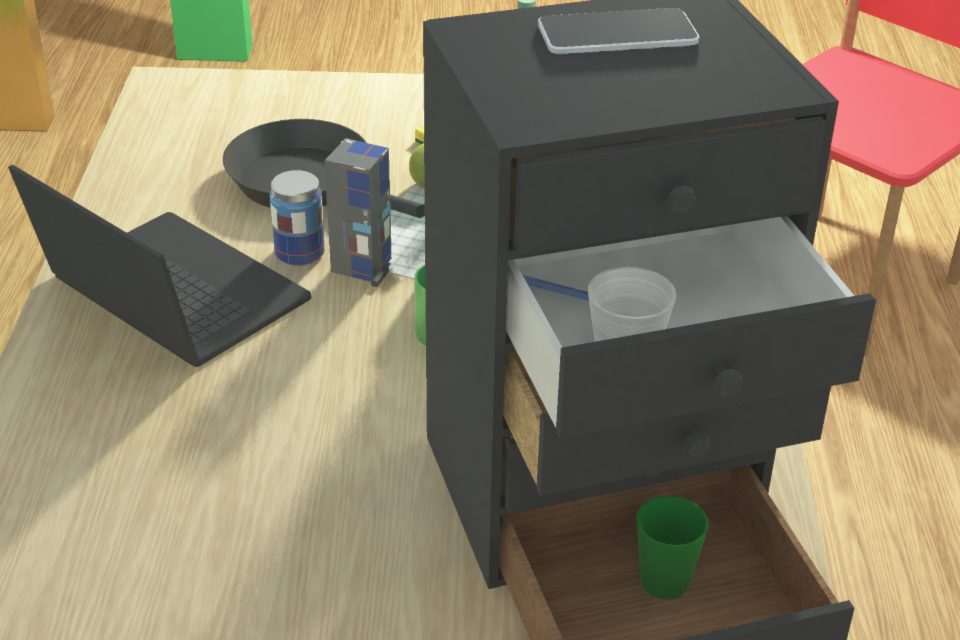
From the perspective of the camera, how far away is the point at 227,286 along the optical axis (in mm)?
2194

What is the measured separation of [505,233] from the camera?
1.444 metres

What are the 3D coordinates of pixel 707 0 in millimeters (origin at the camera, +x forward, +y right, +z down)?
(1647, 251, -353)

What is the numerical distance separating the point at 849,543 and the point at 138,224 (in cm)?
142.5

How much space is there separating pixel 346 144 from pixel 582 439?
828mm

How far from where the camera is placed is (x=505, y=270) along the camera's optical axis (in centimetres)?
147.1

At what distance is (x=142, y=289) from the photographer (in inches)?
79.36

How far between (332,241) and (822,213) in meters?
1.835

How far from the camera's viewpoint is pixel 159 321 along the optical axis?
6.709 feet

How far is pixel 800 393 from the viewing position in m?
1.538

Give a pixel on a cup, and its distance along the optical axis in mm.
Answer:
(669,561), 1664 mm

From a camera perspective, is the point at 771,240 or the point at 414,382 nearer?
the point at 771,240

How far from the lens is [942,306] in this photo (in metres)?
3.393

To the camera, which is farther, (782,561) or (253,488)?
(253,488)

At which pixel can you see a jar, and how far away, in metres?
[297,217], 2.201 metres

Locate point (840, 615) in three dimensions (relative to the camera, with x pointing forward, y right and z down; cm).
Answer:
(157.8, 38.1, 31.2)

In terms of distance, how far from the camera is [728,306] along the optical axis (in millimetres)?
1581

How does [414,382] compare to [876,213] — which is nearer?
[414,382]

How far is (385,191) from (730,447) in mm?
812
